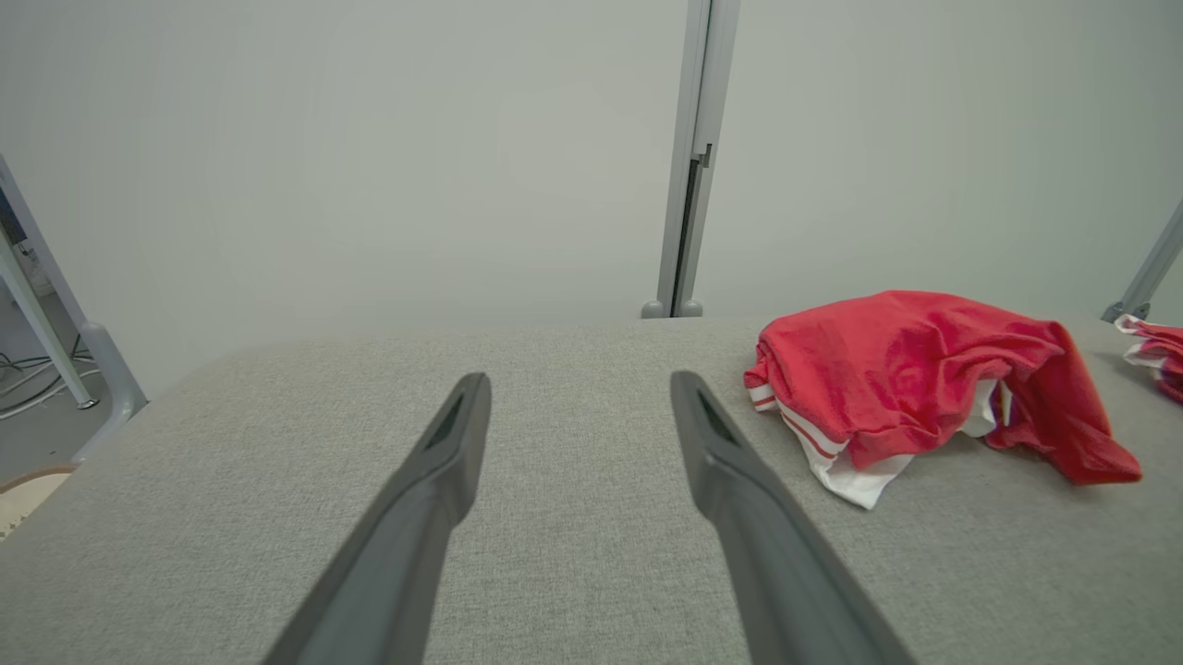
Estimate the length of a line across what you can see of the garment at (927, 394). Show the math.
True size ≈ 18.1 cm
Edges: (778, 410), (1088, 378)
Apparent size = √((1088 − 778)² + (410 − 378)²) = 312 px
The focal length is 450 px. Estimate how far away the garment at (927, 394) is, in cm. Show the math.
Distance = focal length × true size ÷ apparent size = 450 × 18.1 ÷ 312 = 26.1 cm
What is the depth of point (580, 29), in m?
0.600
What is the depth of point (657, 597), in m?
0.219
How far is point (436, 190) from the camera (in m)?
0.686
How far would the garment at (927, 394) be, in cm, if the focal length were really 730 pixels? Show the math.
Distance = focal length × true size ÷ apparent size = 730 × 18.1 ÷ 312 = 42.3 cm
